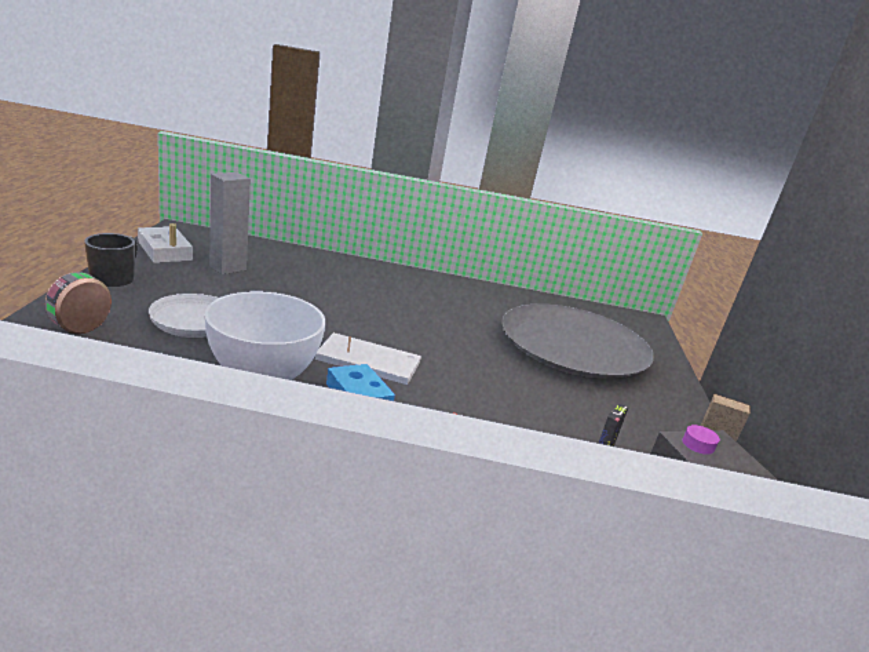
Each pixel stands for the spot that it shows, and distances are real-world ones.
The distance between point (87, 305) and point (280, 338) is 28 cm.
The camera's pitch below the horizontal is 25°.
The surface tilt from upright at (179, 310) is 88°.
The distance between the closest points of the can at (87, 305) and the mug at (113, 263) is 12 cm.
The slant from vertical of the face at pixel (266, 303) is 6°.
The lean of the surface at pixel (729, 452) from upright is 90°.
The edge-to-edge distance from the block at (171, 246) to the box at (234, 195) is 4 cm.
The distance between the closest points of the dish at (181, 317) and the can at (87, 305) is 5 cm.
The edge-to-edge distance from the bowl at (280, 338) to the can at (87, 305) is 17 cm.
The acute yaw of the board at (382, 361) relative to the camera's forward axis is 82°.
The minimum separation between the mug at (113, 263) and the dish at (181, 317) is 11 cm.
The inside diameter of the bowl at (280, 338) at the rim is 16 cm.
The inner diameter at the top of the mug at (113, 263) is 7 cm.
